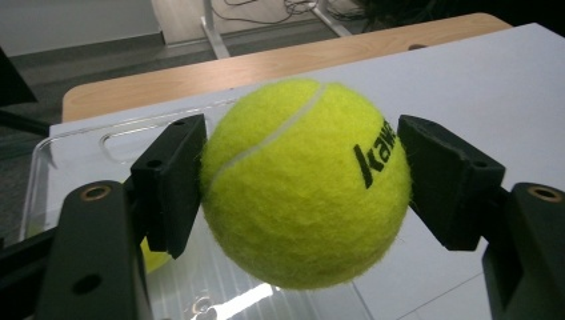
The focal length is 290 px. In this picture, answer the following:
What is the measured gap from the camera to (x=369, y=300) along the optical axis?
21.6cm

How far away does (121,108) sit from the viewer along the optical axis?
14.50 inches

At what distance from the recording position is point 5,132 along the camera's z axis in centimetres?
115.9

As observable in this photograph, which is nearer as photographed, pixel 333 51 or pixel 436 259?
pixel 436 259

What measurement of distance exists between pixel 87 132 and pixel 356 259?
0.213 meters

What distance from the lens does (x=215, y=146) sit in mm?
93

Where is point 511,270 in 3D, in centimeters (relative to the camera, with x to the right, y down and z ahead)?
(5.4, 2.6, 6.8)

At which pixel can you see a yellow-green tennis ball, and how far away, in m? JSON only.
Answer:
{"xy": [304, 182], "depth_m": 0.077}

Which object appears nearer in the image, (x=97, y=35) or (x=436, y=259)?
(x=436, y=259)

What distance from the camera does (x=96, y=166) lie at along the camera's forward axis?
239 millimetres

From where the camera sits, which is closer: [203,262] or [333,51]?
[203,262]

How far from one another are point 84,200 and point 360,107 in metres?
0.079

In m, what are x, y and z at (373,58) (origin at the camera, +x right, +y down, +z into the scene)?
(0.152, -0.170, 0.481)

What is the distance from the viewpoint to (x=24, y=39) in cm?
143.7

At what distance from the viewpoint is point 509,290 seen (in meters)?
0.066

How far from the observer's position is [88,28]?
154.3cm

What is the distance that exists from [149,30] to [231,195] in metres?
1.880
